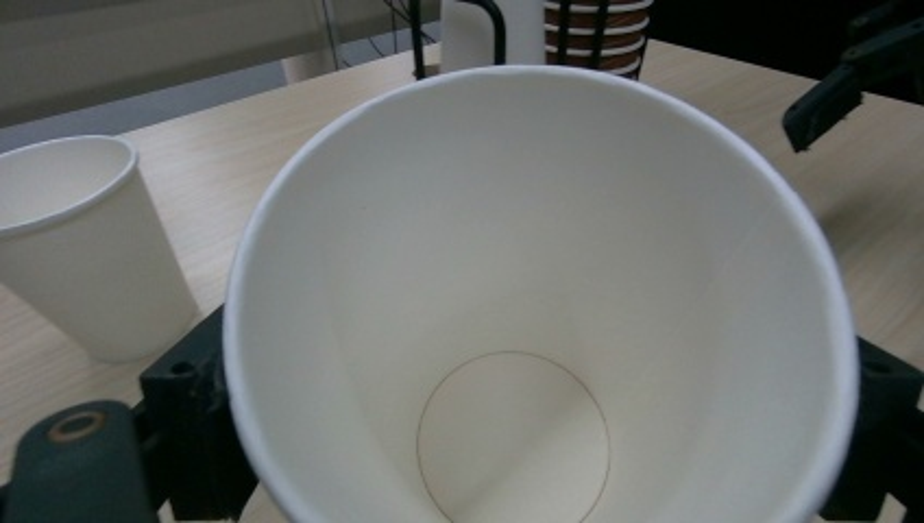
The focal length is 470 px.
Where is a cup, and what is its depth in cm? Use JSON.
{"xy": [88, 260], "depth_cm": 18.8}
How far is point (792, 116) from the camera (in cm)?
24.4
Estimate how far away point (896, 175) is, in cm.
32.3
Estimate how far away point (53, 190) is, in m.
0.220
